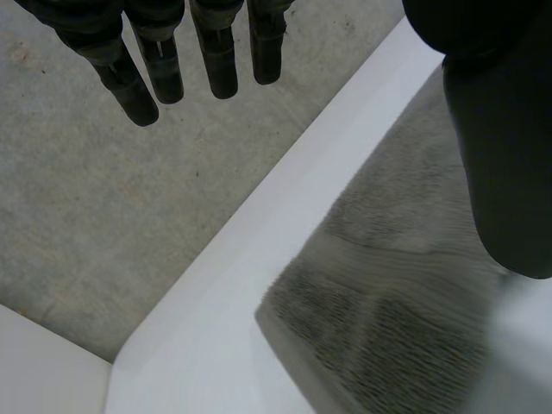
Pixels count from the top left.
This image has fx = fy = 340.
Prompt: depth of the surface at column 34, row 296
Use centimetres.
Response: Approx. 54.8 centimetres.

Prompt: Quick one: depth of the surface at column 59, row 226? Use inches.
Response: Approx. 21.5 inches.

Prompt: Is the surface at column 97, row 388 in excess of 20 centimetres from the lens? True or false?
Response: True.

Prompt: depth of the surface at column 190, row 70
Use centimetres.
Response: Approx. 58.1 centimetres.

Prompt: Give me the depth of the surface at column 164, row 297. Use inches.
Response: Approx. 24.4 inches.

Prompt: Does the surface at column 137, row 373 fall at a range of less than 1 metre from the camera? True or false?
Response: True.

